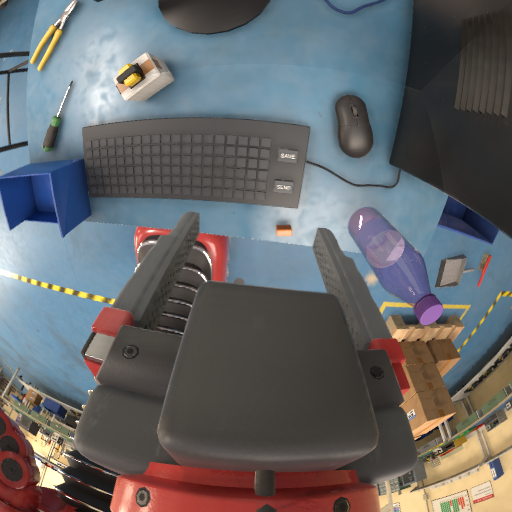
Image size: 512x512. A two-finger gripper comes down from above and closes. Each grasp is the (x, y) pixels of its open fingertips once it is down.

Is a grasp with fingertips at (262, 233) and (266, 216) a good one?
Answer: No

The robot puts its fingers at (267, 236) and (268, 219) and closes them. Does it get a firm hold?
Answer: No

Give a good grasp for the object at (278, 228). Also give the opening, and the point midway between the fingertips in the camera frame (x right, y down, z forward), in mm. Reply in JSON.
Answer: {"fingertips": [[282, 240], [287, 215]], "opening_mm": 54, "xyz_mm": [55, -54, 465]}

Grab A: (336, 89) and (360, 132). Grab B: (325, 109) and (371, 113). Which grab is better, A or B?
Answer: B

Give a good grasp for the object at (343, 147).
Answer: [[329, 130], [371, 123]]

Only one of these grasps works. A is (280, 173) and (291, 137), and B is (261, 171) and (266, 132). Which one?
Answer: A

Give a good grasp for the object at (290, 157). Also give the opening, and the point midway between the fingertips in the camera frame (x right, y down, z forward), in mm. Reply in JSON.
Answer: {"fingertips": [[280, 173], [294, 137]], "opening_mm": 67, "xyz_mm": [52, -167, 381]}

